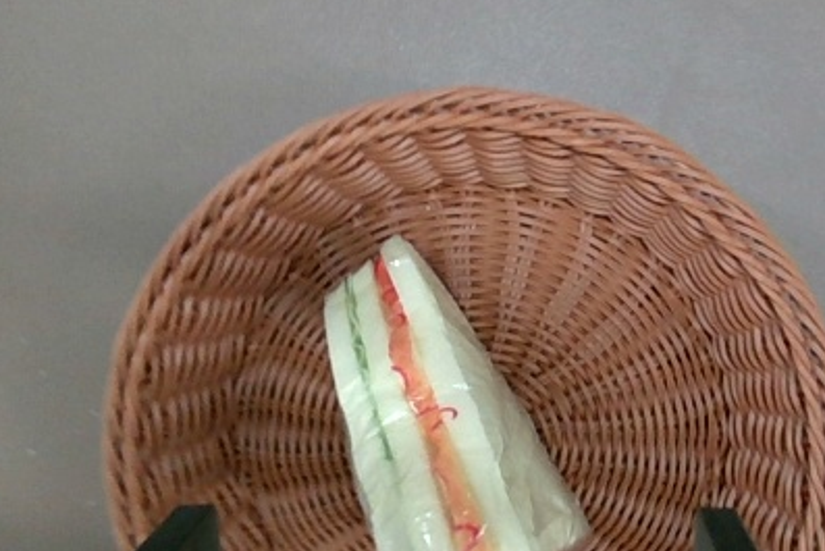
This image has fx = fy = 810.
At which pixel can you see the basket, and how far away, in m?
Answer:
(684, 294), 0.345 metres
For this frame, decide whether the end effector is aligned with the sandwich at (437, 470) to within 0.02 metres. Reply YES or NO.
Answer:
NO
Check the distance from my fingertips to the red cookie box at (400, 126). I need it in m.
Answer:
no red cookie box in this image
